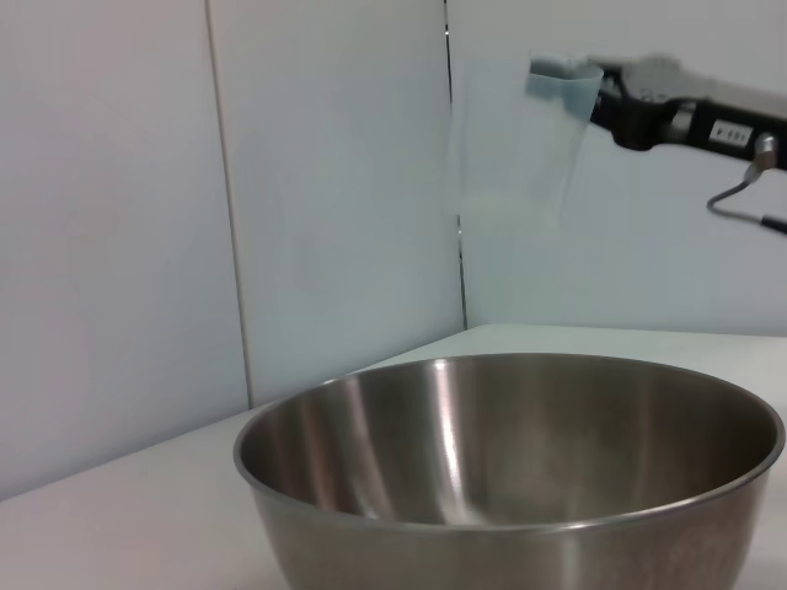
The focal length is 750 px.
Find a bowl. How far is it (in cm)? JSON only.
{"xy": [517, 492], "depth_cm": 38.4}
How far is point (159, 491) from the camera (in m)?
0.50
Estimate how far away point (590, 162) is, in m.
0.88
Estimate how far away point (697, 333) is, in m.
0.84
